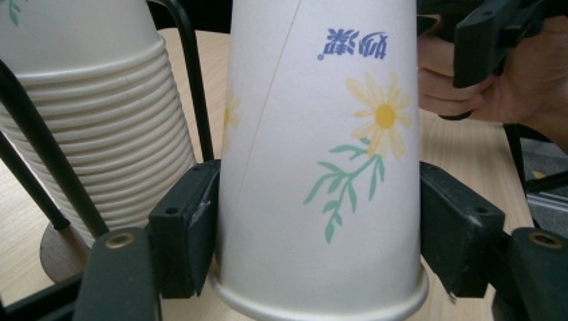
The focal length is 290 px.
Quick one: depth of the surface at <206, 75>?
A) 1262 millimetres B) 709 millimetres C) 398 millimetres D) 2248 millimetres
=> C
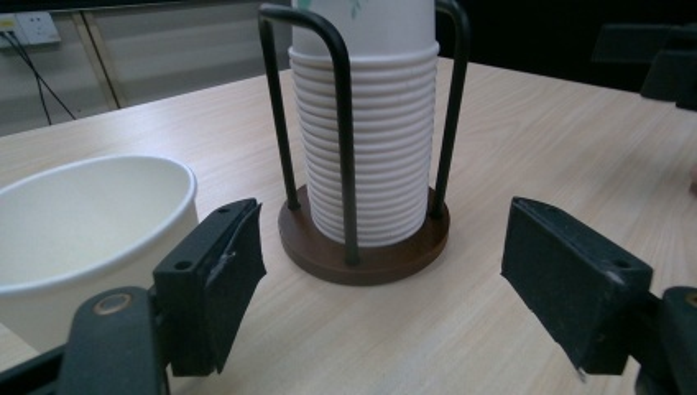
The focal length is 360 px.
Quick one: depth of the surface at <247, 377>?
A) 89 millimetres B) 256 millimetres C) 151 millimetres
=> C
